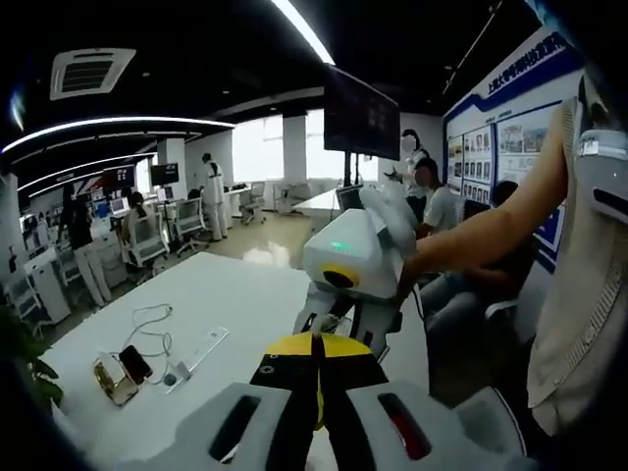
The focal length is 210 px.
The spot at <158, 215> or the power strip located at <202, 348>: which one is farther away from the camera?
The spot at <158, 215> is the farther one.
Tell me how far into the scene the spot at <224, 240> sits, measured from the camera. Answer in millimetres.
Close to 3563 millimetres.
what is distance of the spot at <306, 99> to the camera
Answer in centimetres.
The spot at <306, 99> sits about 391.4 centimetres away.
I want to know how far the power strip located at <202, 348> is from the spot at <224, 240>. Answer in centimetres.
I'd say 340.7 centimetres.
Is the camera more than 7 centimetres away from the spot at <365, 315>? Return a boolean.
True
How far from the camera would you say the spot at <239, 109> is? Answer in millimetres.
I'd estimate 4075 millimetres.
